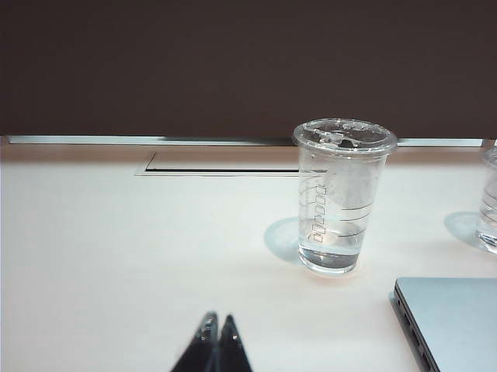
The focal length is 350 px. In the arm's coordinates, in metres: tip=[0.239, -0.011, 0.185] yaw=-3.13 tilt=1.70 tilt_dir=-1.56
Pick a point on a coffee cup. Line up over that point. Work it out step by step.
Coffee cup: at (342, 197)
Going straight down, the gripper lands: below the image
Error right in the image: about 0.089 m
Error up in the image: about 0.230 m
Image right, in the arm's axes = (cos(yaw), sin(yaw)) = (cos(-3.13), sin(-3.13)) = (-1.000, -0.012)
Image up, in the arm's axes = (-sin(yaw), cos(yaw)) = (0.012, -1.000)
Move = error right * image right + error up * image up = 0.089 * (-1.000, -0.012) + 0.230 * (0.012, -1.000) = (-0.086, -0.231) m
New position = tip + move = (0.239, -0.011) + (-0.086, -0.231) = (0.153, -0.242) m
Length of the move = sqrt((-0.086)^2 + (-0.231)^2) = 0.246 m
Lined up to begin with (within 0.02 m)? 0.246 >= 0.02, so no
